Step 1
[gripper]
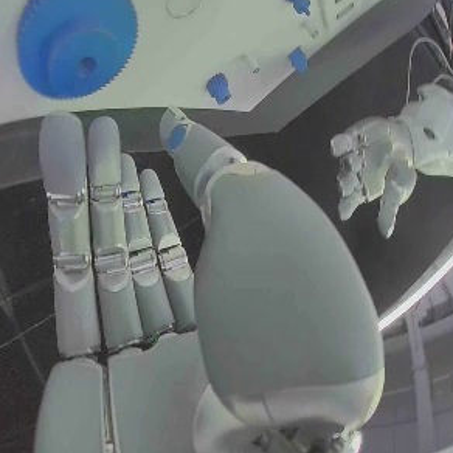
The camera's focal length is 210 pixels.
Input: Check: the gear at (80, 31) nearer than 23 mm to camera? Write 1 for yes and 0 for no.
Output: 0
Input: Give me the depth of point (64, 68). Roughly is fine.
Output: 62 mm
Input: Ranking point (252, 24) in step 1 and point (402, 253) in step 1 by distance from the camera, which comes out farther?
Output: Point (402, 253) in step 1
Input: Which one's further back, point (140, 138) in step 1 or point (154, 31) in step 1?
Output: Point (140, 138) in step 1
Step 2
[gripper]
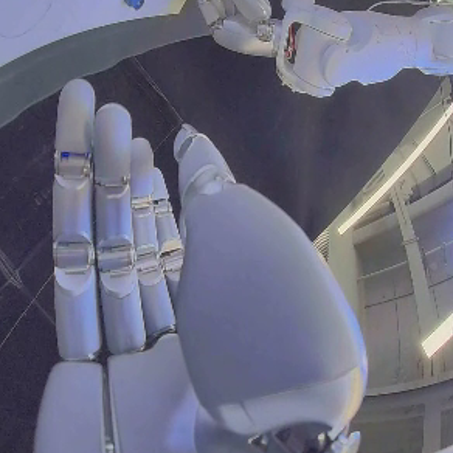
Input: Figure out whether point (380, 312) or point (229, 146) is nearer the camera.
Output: Point (229, 146)
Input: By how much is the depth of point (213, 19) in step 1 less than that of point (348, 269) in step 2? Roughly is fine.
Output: 2087 mm
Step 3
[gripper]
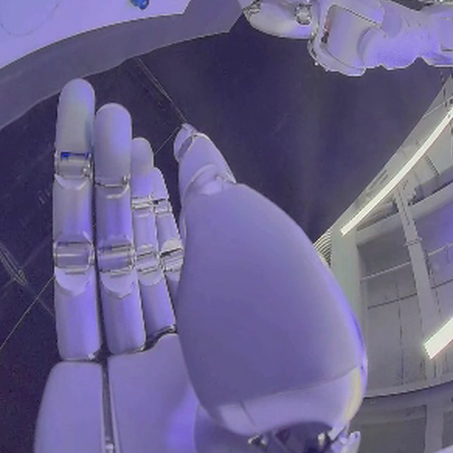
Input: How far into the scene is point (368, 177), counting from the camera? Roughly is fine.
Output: 1084 mm
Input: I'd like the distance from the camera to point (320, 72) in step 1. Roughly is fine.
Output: 357 mm
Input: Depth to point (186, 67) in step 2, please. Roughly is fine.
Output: 843 mm
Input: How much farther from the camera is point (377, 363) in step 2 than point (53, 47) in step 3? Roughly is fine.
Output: 1721 mm
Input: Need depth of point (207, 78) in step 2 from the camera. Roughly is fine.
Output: 870 mm
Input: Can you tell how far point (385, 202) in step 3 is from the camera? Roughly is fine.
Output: 2224 mm
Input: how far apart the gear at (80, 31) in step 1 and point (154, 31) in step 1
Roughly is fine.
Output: 60 mm
